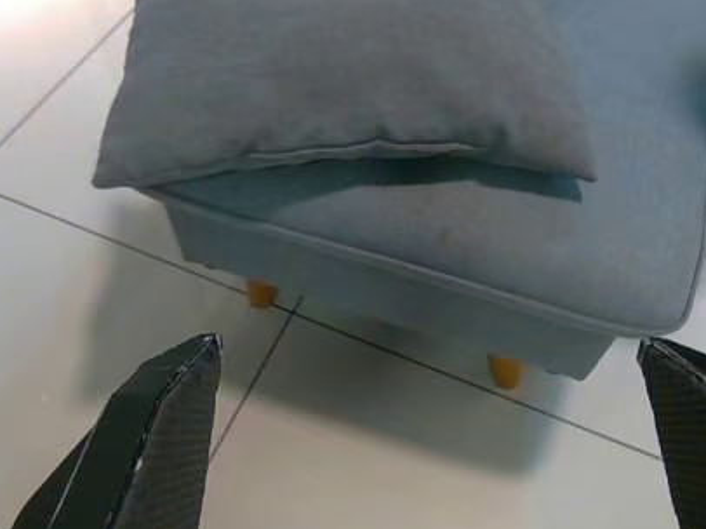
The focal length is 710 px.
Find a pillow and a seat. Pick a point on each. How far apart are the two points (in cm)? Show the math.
Pillow: at (378, 44), depth ≈ 53.0 cm
Seat: at (536, 267), depth ≈ 51.5 cm
Difference in the image plane ≈ 20.4 cm
Depth difference = 53.0 - 51.5 = 1.5 cm
Distance = √(difference in the image plane² + depth difference²) = √(20.4² + 1.5²) = 20.5 cm
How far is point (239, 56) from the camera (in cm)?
53.8
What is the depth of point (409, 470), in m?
0.81
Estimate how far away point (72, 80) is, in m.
1.16
